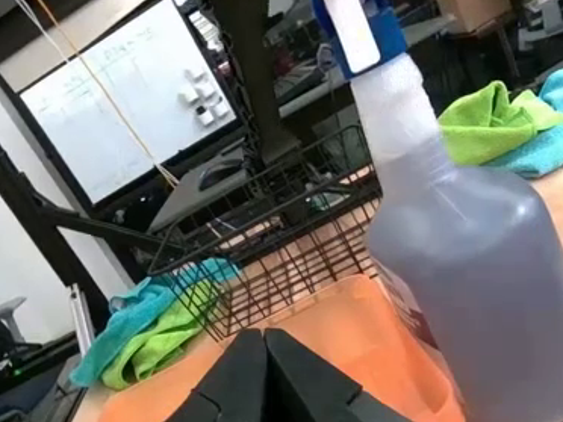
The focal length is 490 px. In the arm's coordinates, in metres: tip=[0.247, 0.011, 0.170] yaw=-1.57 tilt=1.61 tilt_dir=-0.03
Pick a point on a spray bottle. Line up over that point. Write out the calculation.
Spray bottle: pixel (462, 236)
Going straight down, the gripper lands: below the picture
Error right in the picture ≈ 0.090 m
Error up in the picture ≈ 0.138 m
Picture right, in the arm's axes = (cos(yaw), sin(yaw)) = (cos(-1.57), sin(-1.57)) = (0.001, -1.000)
Picture up, in the arm's axes = (-sin(yaw), cos(yaw)) = (1.000, 0.001)
Move = error right × picture right + error up × picture up = 0.090 × (0.001, -1.000) + 0.138 × (1.000, 0.001) = (0.138, -0.090) m
Goal = tip + move = (0.247, 0.011) + (0.138, -0.090) = (0.385, -0.079) m
Distance to move = √(0.138² + (-0.090)²) = 0.165 m
Lined up before the move (within 0.02 m)? 0.165 ≥ 0.02, so no
